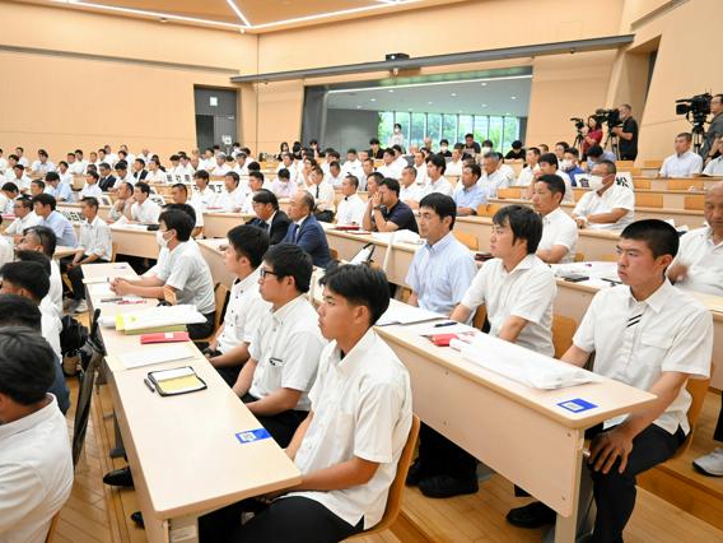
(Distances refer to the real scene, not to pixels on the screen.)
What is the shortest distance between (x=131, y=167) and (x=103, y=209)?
4.75m

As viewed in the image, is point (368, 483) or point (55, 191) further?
point (55, 191)

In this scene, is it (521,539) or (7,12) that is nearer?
(521,539)

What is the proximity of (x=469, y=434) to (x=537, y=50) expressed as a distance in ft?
35.8

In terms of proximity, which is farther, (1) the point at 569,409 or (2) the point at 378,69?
(2) the point at 378,69

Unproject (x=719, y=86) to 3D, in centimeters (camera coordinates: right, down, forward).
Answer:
(533, -276, 792)

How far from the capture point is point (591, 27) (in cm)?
1110

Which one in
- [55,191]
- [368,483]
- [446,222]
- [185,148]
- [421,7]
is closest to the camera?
[368,483]

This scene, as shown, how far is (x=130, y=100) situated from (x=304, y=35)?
17.5 ft

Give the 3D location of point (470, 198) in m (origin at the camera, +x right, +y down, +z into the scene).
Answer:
(1.35, -0.91, 6.53)

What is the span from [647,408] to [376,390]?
953 mm

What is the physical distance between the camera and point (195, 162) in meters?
12.1

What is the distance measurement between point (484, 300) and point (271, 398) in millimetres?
1344

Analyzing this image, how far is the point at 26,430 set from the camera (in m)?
1.45

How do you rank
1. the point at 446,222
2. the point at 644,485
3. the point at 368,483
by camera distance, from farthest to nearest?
1. the point at 446,222
2. the point at 644,485
3. the point at 368,483

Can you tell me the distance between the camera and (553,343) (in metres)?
2.62

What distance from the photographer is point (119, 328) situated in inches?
100

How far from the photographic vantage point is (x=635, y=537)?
215 cm

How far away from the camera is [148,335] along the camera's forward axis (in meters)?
2.46

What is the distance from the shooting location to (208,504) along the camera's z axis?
1.28 meters

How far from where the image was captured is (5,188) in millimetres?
7778

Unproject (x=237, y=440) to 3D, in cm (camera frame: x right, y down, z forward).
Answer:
(-37, 51, 156)

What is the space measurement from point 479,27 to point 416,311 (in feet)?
37.7
